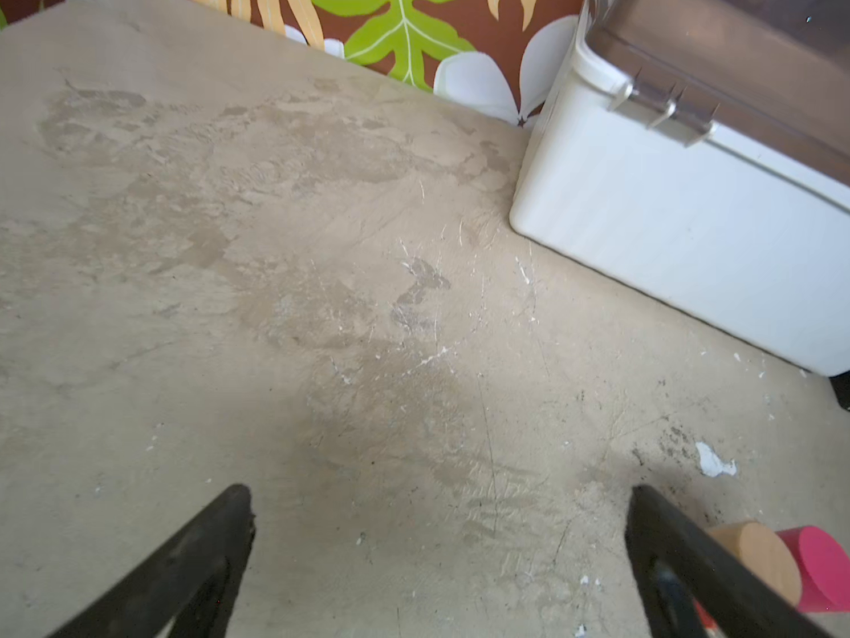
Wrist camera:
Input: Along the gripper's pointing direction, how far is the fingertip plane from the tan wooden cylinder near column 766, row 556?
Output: 3.5 cm
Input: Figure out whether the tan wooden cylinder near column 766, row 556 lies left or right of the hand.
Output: Right
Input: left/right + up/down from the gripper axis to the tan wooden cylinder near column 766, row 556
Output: Right: 13.9 cm, down: 7.8 cm
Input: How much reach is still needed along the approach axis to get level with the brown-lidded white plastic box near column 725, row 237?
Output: 18.9 cm
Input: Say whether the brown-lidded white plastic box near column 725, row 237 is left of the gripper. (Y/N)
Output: N
